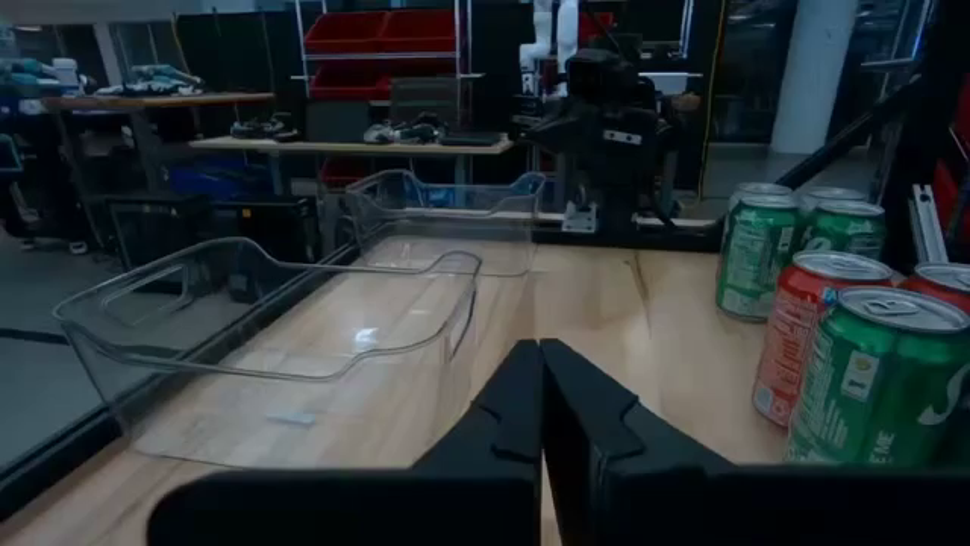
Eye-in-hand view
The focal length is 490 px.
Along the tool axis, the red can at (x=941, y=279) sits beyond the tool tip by 183 mm.
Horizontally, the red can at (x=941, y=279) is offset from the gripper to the right.
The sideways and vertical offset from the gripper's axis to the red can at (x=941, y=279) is 266 mm to the right and 46 mm down.
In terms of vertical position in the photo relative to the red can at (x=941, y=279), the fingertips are further down.
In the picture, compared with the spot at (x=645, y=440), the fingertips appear higher.
